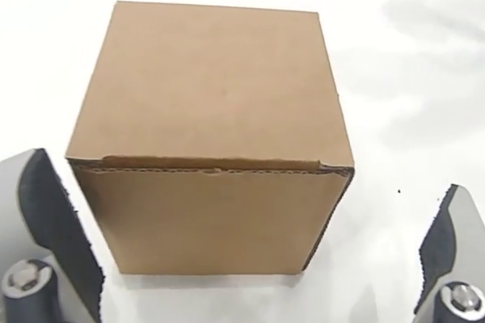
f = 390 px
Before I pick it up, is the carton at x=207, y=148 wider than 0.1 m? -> No
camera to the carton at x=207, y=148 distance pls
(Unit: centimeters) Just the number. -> 11.3
